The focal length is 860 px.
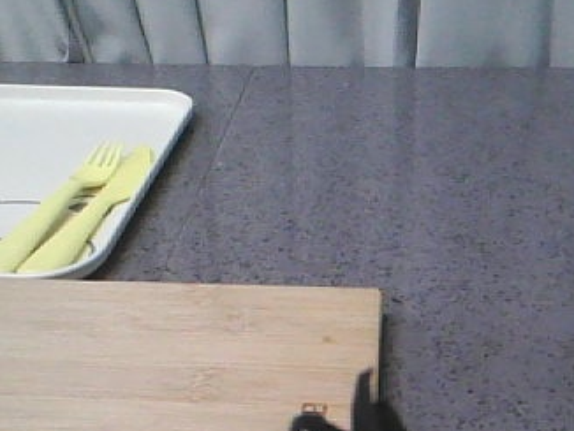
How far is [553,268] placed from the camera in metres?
0.450

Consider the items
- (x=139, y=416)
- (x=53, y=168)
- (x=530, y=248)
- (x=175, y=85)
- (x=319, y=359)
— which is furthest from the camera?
(x=175, y=85)

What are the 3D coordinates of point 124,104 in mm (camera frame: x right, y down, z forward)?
(-123, -84, 666)

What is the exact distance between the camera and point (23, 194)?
1.783 ft

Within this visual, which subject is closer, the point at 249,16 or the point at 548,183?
the point at 548,183

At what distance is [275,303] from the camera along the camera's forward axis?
40.1cm

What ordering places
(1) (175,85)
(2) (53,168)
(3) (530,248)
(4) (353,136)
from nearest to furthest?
(3) (530,248) → (2) (53,168) → (4) (353,136) → (1) (175,85)

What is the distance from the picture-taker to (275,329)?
0.383 meters

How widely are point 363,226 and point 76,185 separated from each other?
176 mm

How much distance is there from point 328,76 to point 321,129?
0.368ft

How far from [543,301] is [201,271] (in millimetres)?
177

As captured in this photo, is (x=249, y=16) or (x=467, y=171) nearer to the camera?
(x=467, y=171)

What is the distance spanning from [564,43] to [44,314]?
499 mm

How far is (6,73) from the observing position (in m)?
0.758

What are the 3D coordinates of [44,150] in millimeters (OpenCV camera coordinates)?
(-164, -44, 603)

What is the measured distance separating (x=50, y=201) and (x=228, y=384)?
0.692 feet

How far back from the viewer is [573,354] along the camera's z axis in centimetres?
38.7

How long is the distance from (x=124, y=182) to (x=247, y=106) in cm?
16.2

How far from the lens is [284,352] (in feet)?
1.206

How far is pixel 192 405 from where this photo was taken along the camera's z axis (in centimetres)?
34.1

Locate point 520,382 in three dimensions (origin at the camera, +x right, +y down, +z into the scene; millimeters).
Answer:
(101, 73, 371)

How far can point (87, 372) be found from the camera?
36.3cm

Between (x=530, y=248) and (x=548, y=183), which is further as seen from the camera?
(x=548, y=183)
